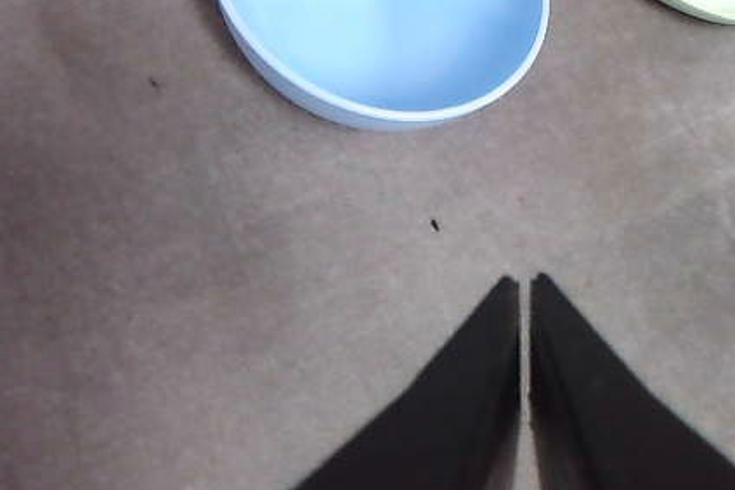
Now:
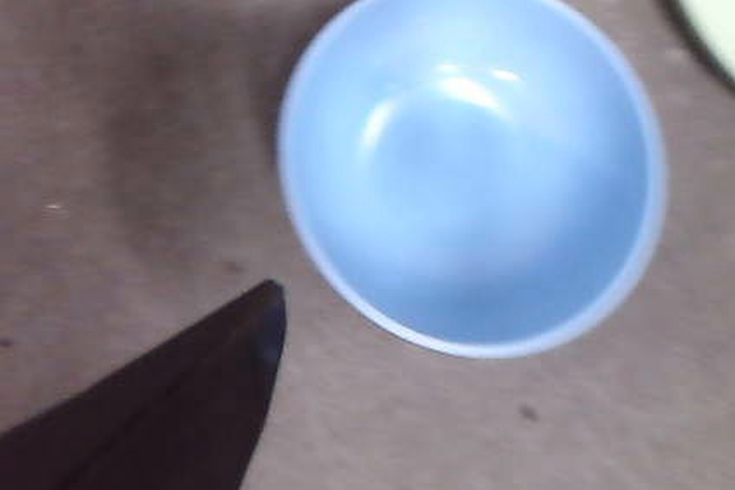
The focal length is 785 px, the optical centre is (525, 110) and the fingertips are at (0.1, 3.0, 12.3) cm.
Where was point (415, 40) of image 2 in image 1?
out of view
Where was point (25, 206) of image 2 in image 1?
out of view
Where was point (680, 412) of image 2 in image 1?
[574, 233]
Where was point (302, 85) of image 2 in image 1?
out of view
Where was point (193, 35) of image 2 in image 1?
out of view
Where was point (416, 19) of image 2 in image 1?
out of view
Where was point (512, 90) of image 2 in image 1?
out of view
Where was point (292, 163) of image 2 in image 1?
out of view
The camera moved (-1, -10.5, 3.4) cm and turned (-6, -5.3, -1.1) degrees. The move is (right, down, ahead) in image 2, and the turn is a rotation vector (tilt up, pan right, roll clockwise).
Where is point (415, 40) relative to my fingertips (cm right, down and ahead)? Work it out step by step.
In image 1: out of view, so can't triangulate
Depth ≈ 30.7 cm
Right of the camera = (x − centre x) × depth / focal length = (415 − 525) × 30.7 / 785 = -4.3 cm
Down from the camera = (y − centre y) × depth / focal length = (40 − 110) × 30.7 / 785 = -2.7 cm
Offset = (right, down, depth) − fingertips = (-4.3, -2.7, 30.7) − (0.1, 3.0, 12.3) = (-4.4, -5.7, 18.4) cm
Would closing now pinch that exact spot? no
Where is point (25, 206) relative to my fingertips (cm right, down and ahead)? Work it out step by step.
In image 1: out of view, so can't triangulate
Depth ≈ 27.4 cm
Right of the camera ≈ -17.3 cm
Down from the camera ≈ 3.4 cm
Offset = (right, down, depth) − fingertips = (-17.3, 3.4, 27.4) − (0.1, 3.0, 12.3) = (-17.4, 0.4, 15.1) cm
Would closing now pinch that exact spot? no
